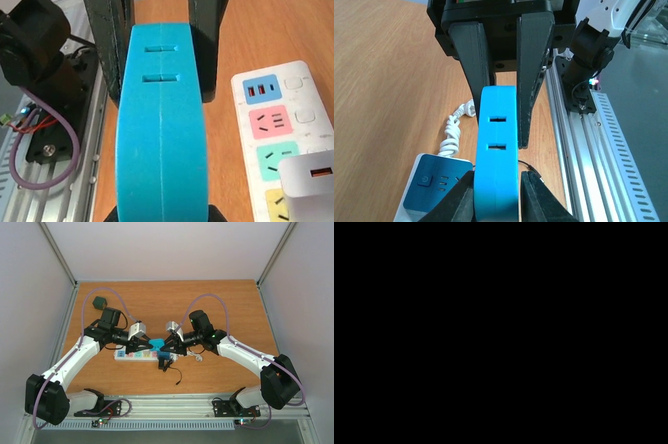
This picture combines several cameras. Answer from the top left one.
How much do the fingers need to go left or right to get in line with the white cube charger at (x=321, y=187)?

9.5cm right.

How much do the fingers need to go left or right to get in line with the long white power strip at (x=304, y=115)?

12.4cm right.

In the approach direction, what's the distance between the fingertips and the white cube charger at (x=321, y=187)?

8.8cm.

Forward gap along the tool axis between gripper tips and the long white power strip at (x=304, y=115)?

19.1cm.

